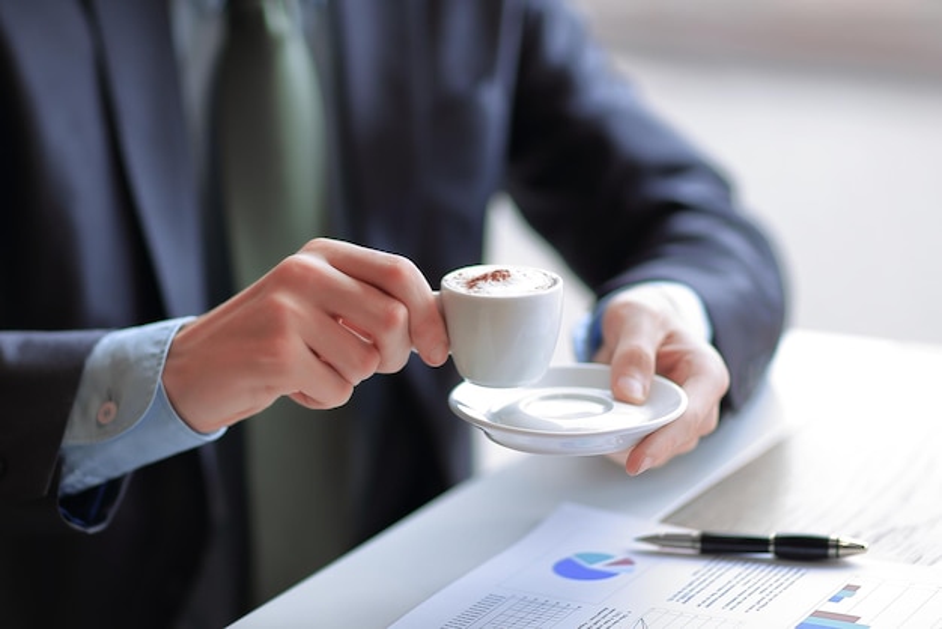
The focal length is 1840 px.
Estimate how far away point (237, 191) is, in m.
1.288
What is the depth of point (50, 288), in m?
1.221
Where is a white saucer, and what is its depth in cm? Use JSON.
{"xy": [566, 413], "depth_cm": 100.3}
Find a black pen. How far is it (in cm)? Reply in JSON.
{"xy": [763, 543], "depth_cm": 99.7}
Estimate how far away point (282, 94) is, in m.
1.288
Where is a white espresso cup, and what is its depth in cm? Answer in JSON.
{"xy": [501, 322], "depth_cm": 95.2}
